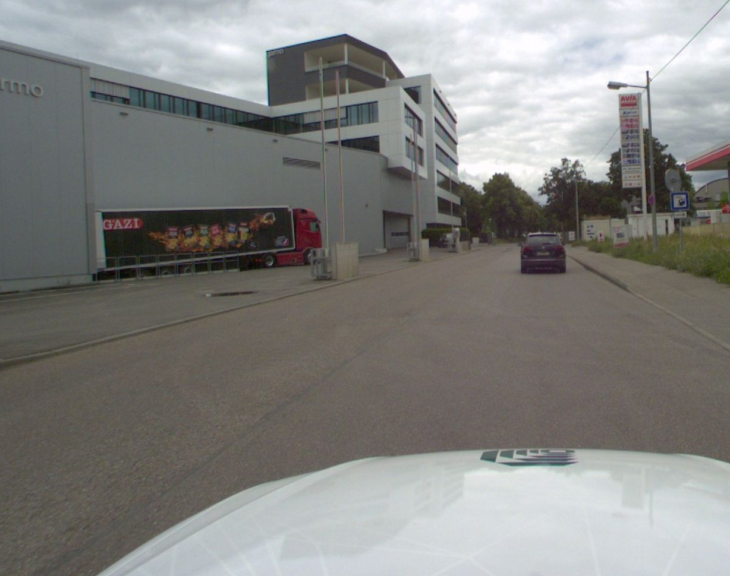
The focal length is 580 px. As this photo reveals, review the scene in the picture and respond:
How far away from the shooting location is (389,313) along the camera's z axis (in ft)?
39.2

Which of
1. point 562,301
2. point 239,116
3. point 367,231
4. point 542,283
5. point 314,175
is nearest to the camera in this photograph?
point 562,301

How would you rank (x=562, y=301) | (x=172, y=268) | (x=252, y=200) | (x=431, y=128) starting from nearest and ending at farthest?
(x=562, y=301) → (x=172, y=268) → (x=252, y=200) → (x=431, y=128)

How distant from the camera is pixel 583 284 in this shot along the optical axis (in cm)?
1622

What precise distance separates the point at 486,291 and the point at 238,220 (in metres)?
24.7

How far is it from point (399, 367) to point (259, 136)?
3894 cm

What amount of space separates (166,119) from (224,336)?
103 ft

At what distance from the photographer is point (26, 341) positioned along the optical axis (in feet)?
35.1

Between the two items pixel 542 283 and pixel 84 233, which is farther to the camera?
pixel 84 233

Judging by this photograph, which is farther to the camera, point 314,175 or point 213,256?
point 314,175

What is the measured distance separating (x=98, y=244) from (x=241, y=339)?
23668mm

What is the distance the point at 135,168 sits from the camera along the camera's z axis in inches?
1452

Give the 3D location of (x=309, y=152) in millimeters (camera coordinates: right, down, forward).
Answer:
(-4033, -10611, 47724)

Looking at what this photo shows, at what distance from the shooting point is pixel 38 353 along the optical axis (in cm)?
944

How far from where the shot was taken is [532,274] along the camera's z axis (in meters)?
21.0

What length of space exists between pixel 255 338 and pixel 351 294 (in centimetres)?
669

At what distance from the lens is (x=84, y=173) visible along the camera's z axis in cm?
2882

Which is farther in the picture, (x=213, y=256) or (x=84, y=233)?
(x=213, y=256)

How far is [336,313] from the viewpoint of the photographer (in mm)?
12189

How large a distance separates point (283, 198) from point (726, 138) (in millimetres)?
31306

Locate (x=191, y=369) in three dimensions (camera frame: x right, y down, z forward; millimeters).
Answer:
(-1897, 905, 7665)

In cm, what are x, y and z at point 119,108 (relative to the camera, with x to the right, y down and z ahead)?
(-1304, -1002, 3605)

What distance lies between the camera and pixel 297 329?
10302 millimetres
